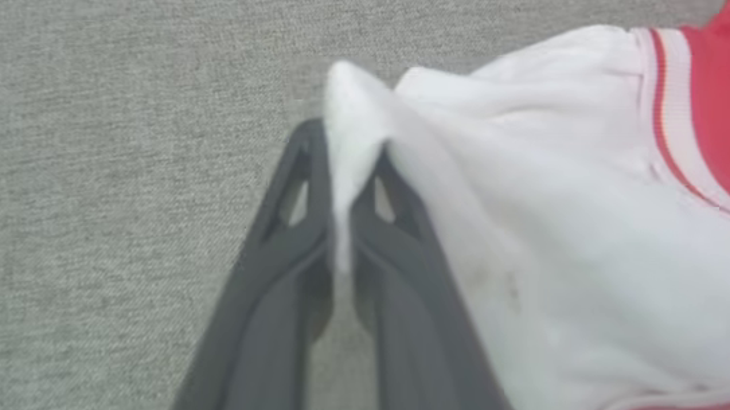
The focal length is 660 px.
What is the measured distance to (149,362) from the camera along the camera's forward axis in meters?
0.17

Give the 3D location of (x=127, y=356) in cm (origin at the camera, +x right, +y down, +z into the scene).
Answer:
(-5.8, 3.6, 16.8)

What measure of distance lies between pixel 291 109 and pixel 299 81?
0.01 m

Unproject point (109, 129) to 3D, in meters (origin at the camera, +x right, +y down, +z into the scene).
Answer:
(-0.074, -0.022, 0.189)

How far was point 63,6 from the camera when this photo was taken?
0.20 m

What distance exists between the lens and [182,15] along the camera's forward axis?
0.673 feet

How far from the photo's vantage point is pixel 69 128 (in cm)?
18.8

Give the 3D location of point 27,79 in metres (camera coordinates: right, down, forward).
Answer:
(-0.102, -0.037, 0.194)

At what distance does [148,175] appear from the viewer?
0.18 m

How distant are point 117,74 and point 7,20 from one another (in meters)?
0.04

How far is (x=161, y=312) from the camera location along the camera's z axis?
172mm

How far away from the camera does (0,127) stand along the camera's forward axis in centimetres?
18.7

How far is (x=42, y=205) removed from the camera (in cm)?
18.0

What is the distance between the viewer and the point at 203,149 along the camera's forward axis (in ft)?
0.62
